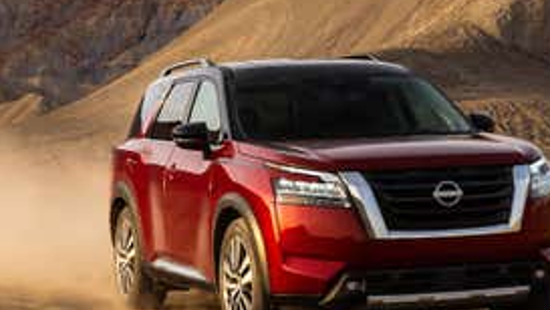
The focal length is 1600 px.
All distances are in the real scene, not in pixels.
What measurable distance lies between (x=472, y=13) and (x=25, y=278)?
3331 cm

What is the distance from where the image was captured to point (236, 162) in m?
9.45

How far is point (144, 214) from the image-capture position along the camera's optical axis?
1129 cm

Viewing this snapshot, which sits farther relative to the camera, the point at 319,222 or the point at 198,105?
the point at 198,105

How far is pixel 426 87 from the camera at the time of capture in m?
10.5

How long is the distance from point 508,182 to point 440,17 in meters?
39.8

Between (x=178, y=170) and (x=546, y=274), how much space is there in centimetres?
265

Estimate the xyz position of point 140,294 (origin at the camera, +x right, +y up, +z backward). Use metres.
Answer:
(-0.95, -0.99, -11.48)

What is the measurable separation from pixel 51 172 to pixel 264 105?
25.8 meters

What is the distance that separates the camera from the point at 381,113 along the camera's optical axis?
10156 mm

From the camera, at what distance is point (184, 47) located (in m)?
64.7

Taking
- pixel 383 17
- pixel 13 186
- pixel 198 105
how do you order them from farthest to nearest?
1. pixel 383 17
2. pixel 13 186
3. pixel 198 105

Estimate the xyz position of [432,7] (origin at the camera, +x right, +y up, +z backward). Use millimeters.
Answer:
(5112, 4821, -51787)

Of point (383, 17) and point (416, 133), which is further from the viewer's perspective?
point (383, 17)

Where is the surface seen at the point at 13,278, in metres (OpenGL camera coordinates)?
(-2.30, -1.09, -14.37)

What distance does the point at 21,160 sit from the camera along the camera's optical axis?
3949 centimetres

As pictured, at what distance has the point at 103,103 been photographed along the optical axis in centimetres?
5477

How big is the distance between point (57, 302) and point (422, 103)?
3536mm

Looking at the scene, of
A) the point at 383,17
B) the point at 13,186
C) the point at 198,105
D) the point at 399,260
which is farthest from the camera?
the point at 383,17

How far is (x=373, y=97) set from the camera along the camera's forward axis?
10.3 m

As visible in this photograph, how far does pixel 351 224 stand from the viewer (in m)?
8.70

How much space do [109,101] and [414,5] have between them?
10.8m

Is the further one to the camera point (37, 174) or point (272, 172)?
point (37, 174)
